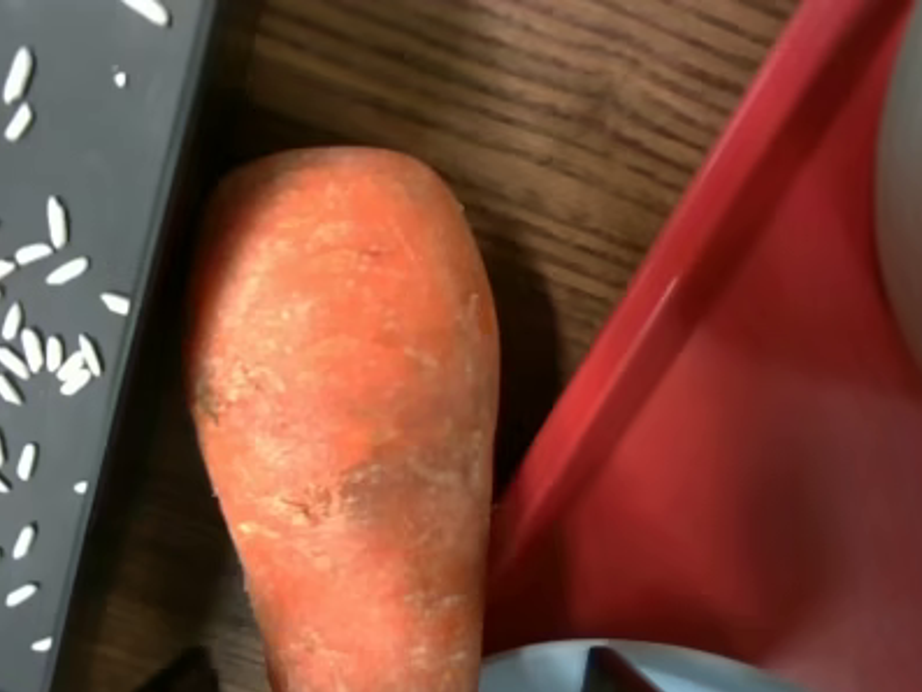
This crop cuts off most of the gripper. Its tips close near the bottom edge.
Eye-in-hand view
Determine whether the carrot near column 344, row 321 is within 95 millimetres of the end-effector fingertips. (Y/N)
Y.
